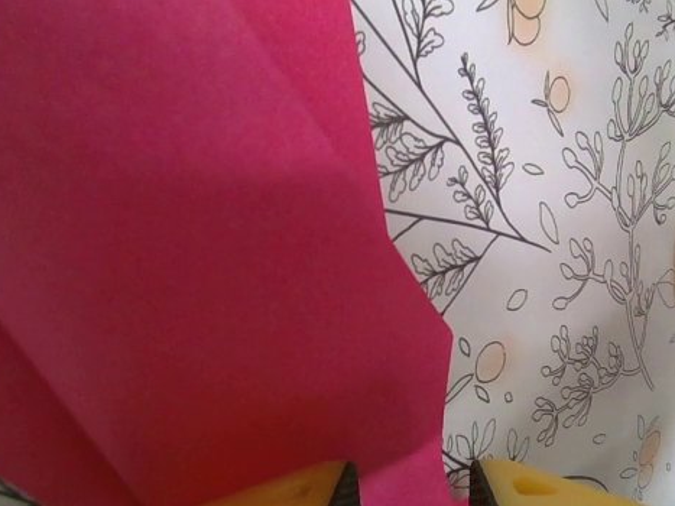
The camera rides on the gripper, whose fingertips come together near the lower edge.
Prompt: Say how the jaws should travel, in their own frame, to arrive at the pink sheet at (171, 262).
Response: Left by 2.9 cm, then up by 4.5 cm, then back by 0.9 cm.

